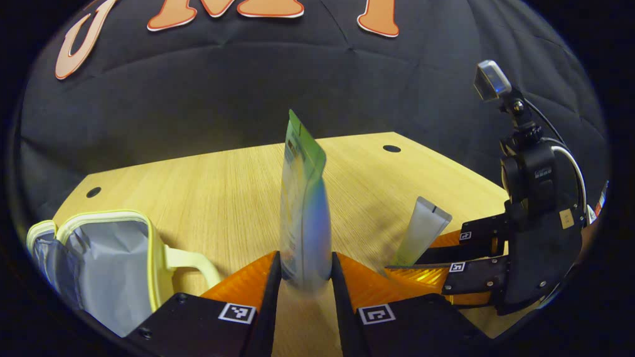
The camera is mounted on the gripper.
> Can you tell how far the tall green-topped tube seen at <303, 202> is from the camera? Answer in cm.
10.5
> Can you tell how far the spot at <335, 68> is from the camera? Answer in cm.
45.5
> Can you tell how far the spot at <414, 183> is from the camera? Answer in cm.
39.2
> Can you tell how far the spot at <167, 140> is from the camera? Answer in cm.
42.2
> Can you tell how far the spot at <250, 39> is from the camera? Answer in cm.
33.4
> Can you tell how far the spot at <264, 245> is from the camera? Answer in cm.
24.9
> does the spot at <214, 71> sit closer to the lens than the spot at <284, 91> does
yep
> Measure the straight-line distance from the spot at <214, 71> to the tall green-topped tube seen at <303, 202>. Answer in cm.
45.2
